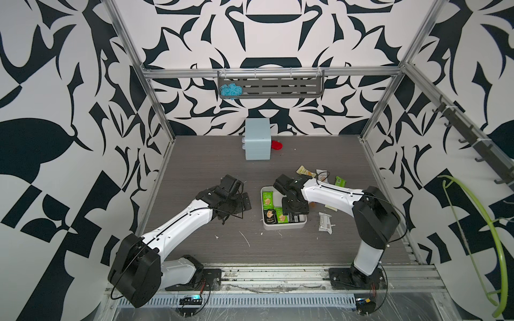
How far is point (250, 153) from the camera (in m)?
1.064
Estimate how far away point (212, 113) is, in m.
1.141
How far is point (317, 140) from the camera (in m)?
1.221
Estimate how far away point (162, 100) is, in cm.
106.8
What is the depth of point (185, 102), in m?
1.080
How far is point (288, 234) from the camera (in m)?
0.862
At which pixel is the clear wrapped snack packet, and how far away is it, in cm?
(325, 225), 87.1 cm
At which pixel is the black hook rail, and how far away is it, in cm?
(469, 134), 60.2 cm
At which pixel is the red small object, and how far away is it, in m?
(276, 145), 1.175 m
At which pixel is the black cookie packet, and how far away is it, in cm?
(270, 218), 87.3 cm
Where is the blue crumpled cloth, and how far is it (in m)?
(232, 90), 0.924 m
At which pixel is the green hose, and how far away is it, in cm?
(487, 292), 55.0 cm
